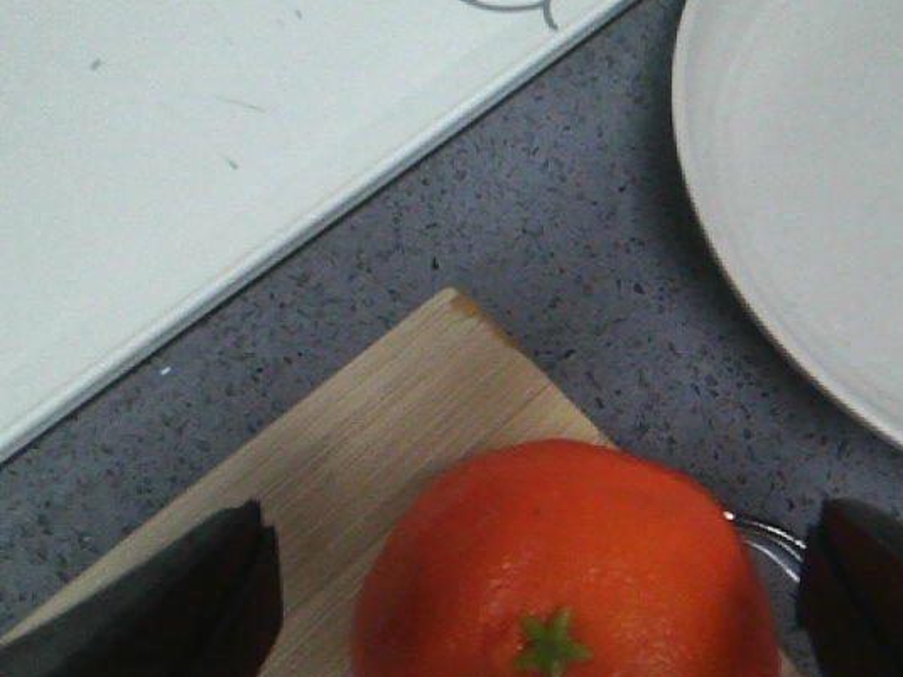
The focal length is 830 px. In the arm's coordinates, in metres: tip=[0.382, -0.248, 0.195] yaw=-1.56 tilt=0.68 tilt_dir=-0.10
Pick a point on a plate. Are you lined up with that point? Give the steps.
Plate: at (880, 147)
Spot straight below the gripper: (537, 604)
Gap right in the image ≈ 0.098 m
Gap up in the image ≈ 0.125 m
Image right, in the arm's axes = (cos(yaw), sin(yaw)) = (cos(-1.56), sin(-1.56)) = (0.011, -1.000)
Image up, in the arm's axes = (-sin(yaw), cos(yaw)) = (1.000, 0.011)
Move = gap right * image right + gap up * image up = 0.098 * (0.011, -1.000) + 0.125 * (1.000, 0.011) = (0.126, -0.097) m
Goal = tip + move = (0.382, -0.248) + (0.126, -0.097) = (0.508, -0.345) m
Distance to move = sqrt(0.126^2 + (-0.097)^2) = 0.159 m
Lined up (within 0.02 m)? 0.159 >= 0.02, so no
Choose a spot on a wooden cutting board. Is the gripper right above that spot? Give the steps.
Wooden cutting board: at (444, 389)
Spot straight below the gripper: (537, 604)
Gap right in the image ≈ -0.014 m
Gap up in the image ≈ 0.047 m
Image right, in the arm's axes = (cos(yaw), sin(yaw)) = (cos(-1.56), sin(-1.56)) = (0.011, -1.000)
Image up, in the arm's axes = (-sin(yaw), cos(yaw)) = (1.000, 0.011)
Move = gap right * image right + gap up * image up = -0.014 * (0.011, -1.000) + 0.047 * (1.000, 0.011) = (0.047, 0.015) m
Goal = tip + move = (0.382, -0.248) + (0.047, 0.015) = (0.429, -0.233) m
Distance to move = sqrt(0.047^2 + 0.015^2) = 0.049 m
Lined up (within 0.02 m)? 0.049 >= 0.02, so no
